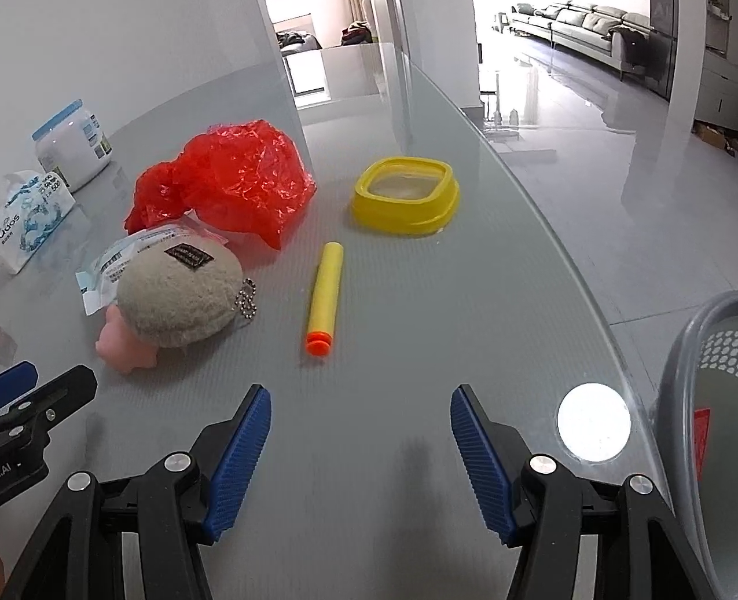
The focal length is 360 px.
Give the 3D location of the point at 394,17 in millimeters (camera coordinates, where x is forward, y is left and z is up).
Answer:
(1720, -173, 1781)

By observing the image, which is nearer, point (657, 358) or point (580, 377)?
point (580, 377)

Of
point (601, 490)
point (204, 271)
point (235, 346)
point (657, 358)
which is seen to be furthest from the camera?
point (657, 358)

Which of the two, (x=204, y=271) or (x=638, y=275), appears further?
(x=638, y=275)

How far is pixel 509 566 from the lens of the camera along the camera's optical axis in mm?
98

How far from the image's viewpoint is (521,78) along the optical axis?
2.727 metres

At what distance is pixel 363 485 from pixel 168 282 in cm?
12.9

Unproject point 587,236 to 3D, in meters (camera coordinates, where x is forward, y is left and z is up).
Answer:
(1.259, -0.903, 0.270)

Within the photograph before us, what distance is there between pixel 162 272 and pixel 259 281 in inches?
2.81

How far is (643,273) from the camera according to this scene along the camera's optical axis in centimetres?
109.0

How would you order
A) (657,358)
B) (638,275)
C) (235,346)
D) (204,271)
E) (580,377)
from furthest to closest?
1. (638,275)
2. (657,358)
3. (235,346)
4. (204,271)
5. (580,377)

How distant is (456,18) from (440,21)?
0.328ft

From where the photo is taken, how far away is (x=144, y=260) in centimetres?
15.9

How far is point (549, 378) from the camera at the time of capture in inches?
5.78

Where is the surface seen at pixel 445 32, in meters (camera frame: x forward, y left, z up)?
(1.651, -0.465, 1.603)

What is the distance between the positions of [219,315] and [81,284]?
0.470 feet

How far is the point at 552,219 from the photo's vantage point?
135.0 centimetres

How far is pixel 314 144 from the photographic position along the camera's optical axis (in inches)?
13.53

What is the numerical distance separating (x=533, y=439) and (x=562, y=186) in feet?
5.687

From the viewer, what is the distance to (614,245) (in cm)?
120.1

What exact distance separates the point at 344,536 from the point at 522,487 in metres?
0.083

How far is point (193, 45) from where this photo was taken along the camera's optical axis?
1.339m
